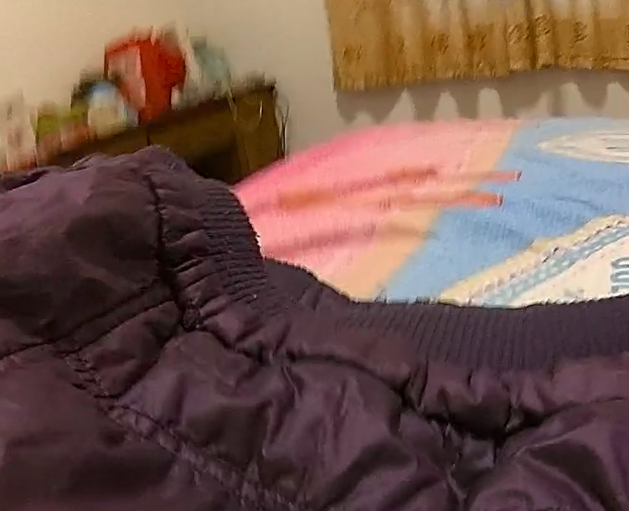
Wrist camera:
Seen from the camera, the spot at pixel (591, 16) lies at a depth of 4.8 feet.
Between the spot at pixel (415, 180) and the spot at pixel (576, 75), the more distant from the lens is the spot at pixel (576, 75).
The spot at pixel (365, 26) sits 6.1 feet from the camera.
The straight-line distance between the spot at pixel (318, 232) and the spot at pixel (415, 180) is 0.6 feet.
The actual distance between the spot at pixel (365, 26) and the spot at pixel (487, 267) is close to 5.7 feet.
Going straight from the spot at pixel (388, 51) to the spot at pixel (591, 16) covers 2.5 feet.
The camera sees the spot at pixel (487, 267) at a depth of 1.2 feet.
